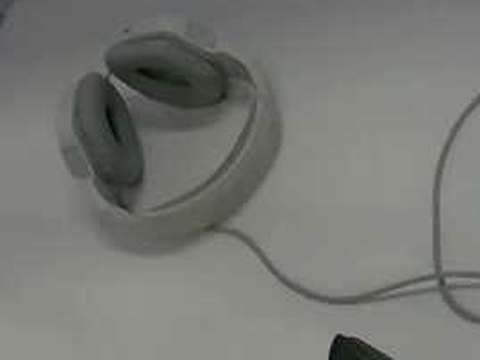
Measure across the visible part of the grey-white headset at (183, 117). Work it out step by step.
Actual span ≈ 18.0 cm
Edges: (95, 209), (245, 54)
Apparent span = √((245 − 95)² + (209 − 54)²) = 216 px
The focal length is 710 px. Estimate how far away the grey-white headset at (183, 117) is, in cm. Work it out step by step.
Distance from the camera = focal length × actual span / apparent span = 710 × 18.0 / 216 = 59.2 cm
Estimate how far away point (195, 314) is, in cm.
55.7
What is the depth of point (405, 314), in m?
0.466
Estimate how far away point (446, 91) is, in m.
0.527
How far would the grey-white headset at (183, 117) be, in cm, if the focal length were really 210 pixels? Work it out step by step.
Distance from the camera = focal length × actual span / apparent span = 210 × 18.0 / 216 = 17.5 cm
